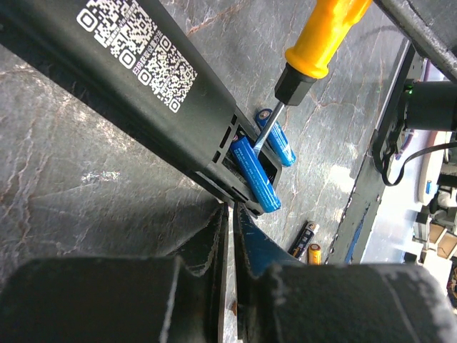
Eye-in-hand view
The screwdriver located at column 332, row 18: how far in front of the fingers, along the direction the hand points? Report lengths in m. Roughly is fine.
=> Approximately 0.02 metres.
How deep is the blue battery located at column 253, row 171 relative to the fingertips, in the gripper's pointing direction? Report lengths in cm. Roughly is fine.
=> Approximately 1 centimetre.
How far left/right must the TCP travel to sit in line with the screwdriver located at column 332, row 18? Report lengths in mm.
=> Right by 36 millimetres.
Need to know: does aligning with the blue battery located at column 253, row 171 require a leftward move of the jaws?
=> No.
